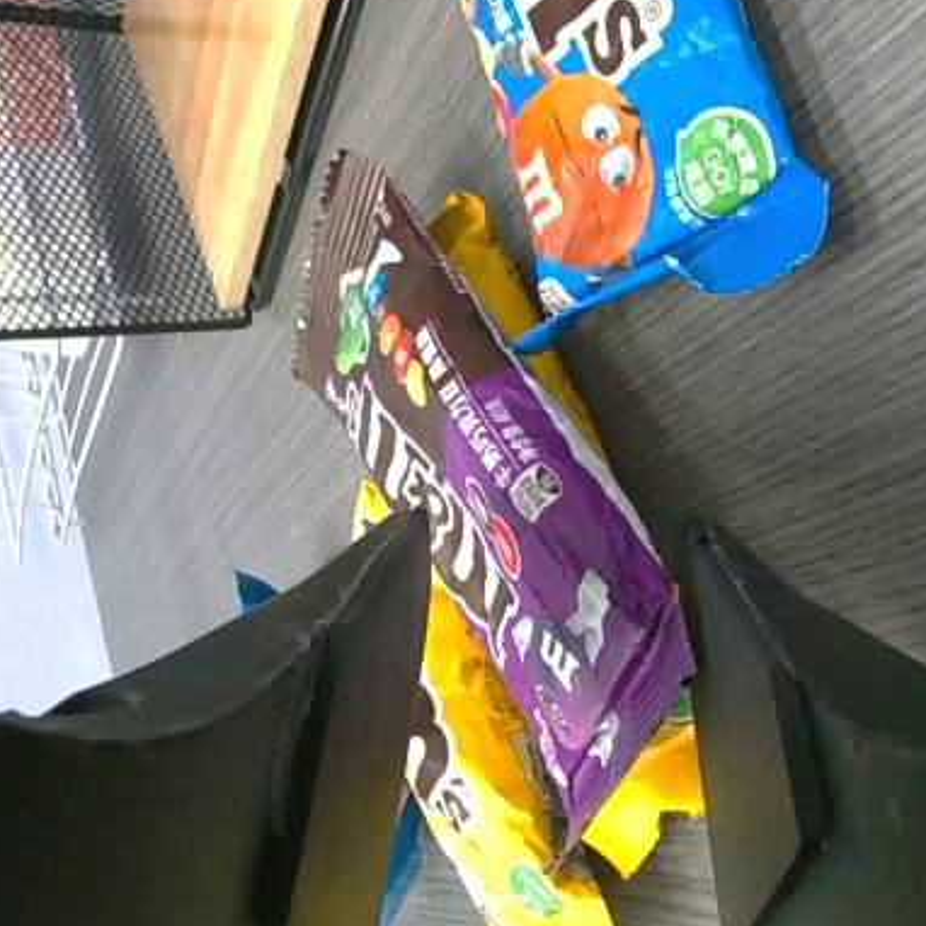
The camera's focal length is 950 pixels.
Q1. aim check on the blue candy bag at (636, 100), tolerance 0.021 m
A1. nope

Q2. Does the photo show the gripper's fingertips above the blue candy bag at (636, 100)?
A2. Nope.

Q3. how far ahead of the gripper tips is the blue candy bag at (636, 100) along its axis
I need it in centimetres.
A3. The along-axis distance from the fingertips to the blue candy bag at (636, 100) works out to 4.6 cm.

